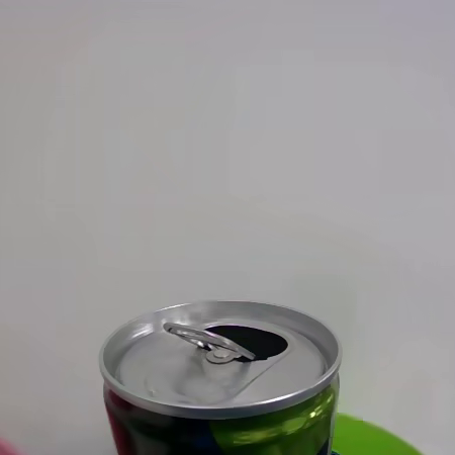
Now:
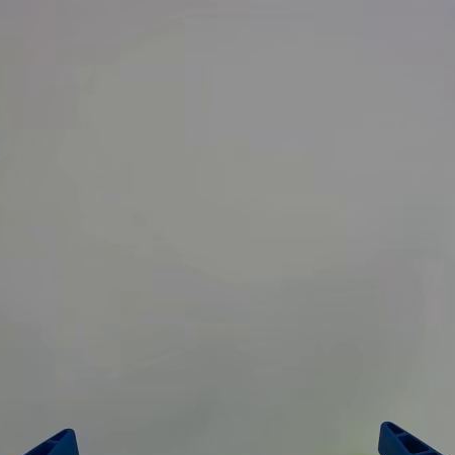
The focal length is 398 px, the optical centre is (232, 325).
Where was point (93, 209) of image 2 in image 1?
[178, 227]
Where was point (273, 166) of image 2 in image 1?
[273, 212]
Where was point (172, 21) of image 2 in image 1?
[229, 134]
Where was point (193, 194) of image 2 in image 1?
[229, 224]
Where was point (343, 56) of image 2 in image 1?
[315, 155]
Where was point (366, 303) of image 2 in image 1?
[322, 301]
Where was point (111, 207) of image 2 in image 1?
[187, 227]
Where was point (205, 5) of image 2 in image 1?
[246, 127]
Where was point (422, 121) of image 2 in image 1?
[359, 193]
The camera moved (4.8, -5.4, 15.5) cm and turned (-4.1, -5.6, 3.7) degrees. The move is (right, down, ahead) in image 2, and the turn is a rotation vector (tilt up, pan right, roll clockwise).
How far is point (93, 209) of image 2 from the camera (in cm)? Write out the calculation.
Match in image 1: (178, 227)
Lens distortion: small
Without the rotation = (178, 227) rotated by (4.1, 5.6, -3.7) degrees = (209, 200)
Shift in x = 209 - 93 = 116 px
Pixels from centre = 209 - 232 = -23 px
Depth = (focal length * move right - pixels from centre * move ahead) / shift = (398 * 4.8 - (-23) * 15.5) / 116 = (1910.4 - (-356.5)) / 116 = 2266.9 / 116 = 19.5 cm
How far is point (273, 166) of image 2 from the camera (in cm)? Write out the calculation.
Match in image 1: (273, 212)
Lens distortion: small
Without the rotation = (273, 212) rotated by (4.1, 5.6, -3.7) degrees = (306, 175)
Shift in x = 306 - 273 = 33 px
Pixels from centre = 306 - 232 = 74 px
Depth = (focal length * move right - pixels from centre * move ahead) / shift = (398 * 4.8 - 74 * 15.5) / 33 = (1910.4 - 1147) / 33 = 763.4 / 33 = 23.1 cm
